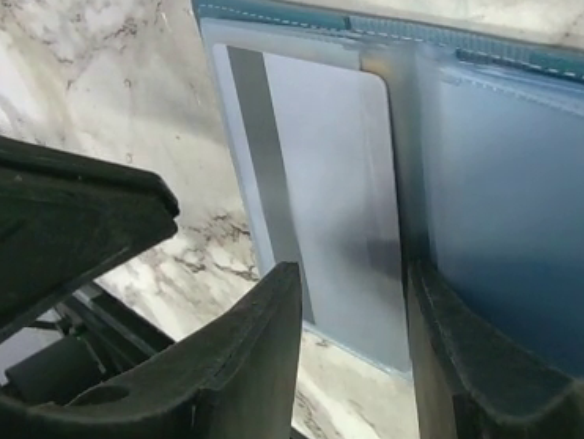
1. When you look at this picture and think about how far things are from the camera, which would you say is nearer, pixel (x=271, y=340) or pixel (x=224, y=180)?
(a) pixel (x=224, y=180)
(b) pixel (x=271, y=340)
b
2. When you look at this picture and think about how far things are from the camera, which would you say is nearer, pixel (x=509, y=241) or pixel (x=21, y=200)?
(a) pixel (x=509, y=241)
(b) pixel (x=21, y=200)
a
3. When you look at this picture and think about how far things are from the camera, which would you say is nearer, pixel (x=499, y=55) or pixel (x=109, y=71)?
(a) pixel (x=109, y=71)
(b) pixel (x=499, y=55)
b
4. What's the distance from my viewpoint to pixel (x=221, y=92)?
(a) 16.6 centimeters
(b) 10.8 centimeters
a
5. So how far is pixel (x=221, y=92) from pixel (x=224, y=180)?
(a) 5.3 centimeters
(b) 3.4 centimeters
a
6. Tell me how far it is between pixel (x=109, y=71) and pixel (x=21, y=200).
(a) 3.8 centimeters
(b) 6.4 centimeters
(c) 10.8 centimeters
c
